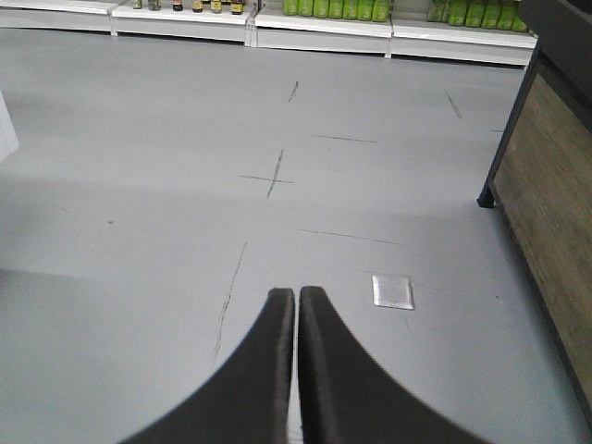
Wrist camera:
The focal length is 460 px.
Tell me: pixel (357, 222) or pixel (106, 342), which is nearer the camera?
pixel (106, 342)
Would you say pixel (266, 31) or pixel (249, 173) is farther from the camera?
pixel (266, 31)
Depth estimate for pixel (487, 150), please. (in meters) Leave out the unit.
2.11
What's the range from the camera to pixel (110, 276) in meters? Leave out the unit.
1.37
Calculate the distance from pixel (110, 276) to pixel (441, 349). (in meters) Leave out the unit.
0.97
